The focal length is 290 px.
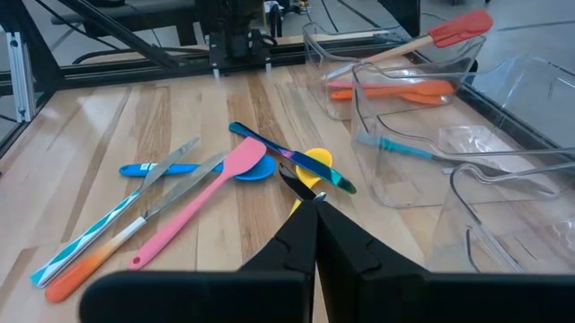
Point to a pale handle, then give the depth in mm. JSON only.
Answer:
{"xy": [404, 48], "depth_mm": 501}

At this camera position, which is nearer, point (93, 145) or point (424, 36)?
point (93, 145)

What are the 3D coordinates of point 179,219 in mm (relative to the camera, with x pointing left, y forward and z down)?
(117, 314, 61)

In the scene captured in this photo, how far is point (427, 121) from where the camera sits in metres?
0.462

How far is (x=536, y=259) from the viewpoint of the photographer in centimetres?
28.1

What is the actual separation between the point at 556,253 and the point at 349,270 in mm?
341

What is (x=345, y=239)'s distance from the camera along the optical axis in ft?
0.243

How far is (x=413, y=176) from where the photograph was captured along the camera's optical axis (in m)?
0.370

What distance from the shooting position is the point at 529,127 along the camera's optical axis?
41.8cm

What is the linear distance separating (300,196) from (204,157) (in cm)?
15.5

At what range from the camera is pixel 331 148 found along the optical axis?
41.4 centimetres

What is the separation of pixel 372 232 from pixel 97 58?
663 mm

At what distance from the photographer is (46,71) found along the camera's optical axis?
53.0 cm

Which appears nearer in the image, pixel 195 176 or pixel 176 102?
pixel 195 176

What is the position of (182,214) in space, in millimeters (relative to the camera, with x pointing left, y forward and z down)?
(114, 318, 57)

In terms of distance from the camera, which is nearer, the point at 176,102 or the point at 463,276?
the point at 463,276

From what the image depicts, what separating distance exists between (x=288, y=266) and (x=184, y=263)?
257mm

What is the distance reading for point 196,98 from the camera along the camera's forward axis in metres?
0.527
